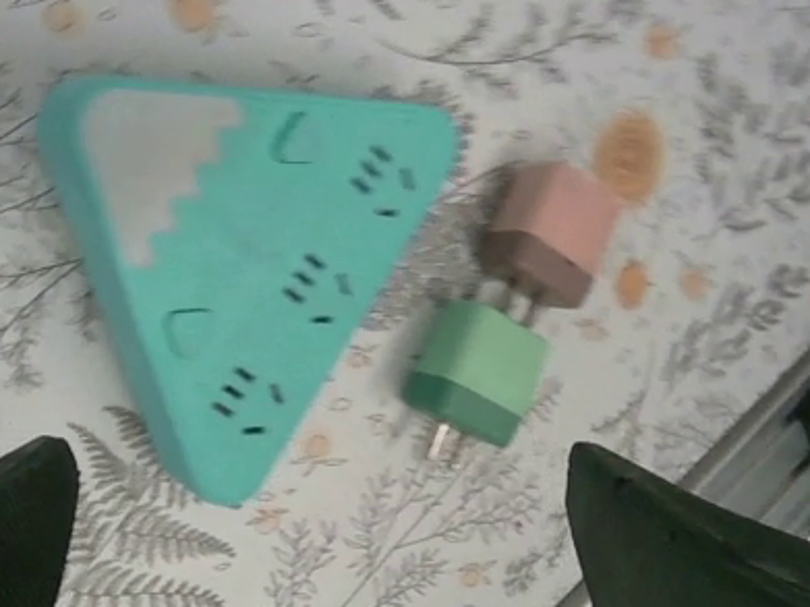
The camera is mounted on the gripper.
(1) If this photo were turned upside down, which would then appear lower in it: the pink plug at (552, 228) or the green plug at (475, 376)?
Solution: The pink plug
(2) If the screen darkens row by row starting at the top, which of the pink plug at (552, 228) or the green plug at (475, 376) goes dark first?
Solution: The pink plug
(3) To move the pink plug at (552, 228) to the centre of the picture, should it be slid right or left?
Solution: Left
